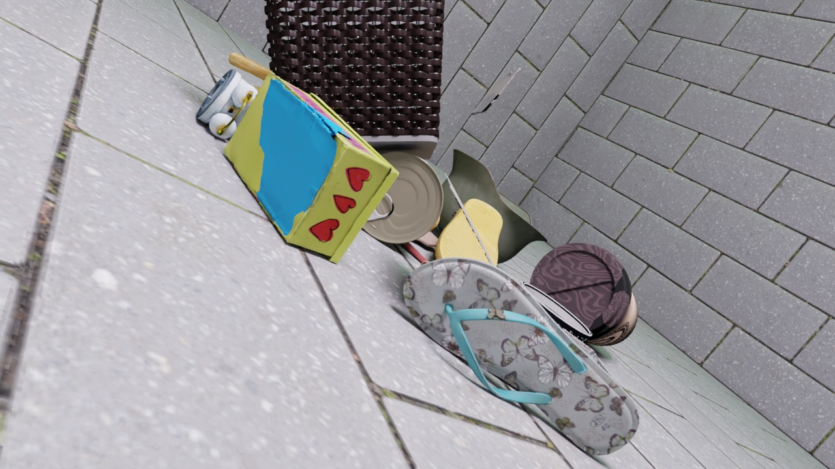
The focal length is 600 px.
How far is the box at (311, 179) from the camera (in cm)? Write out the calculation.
Edge pixels: (239, 124), (371, 215)
True size ≈ 17.8 cm
Size in the image = √((371 − 239)² + (215 − 124)²) = 160 px
Depth = focal length × true size / size in the image = 600 × 17.8 / 160 = 66.8 cm
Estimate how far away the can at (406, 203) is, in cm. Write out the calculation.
Edge pixels: (416, 155), (392, 244)
True size ≈ 13.2 cm
Size in the image = √((416 − 392)² + (244 − 155)²) = 92 px
Depth = focal length × true size / size in the image = 600 × 13.2 / 92 = 86.1 cm
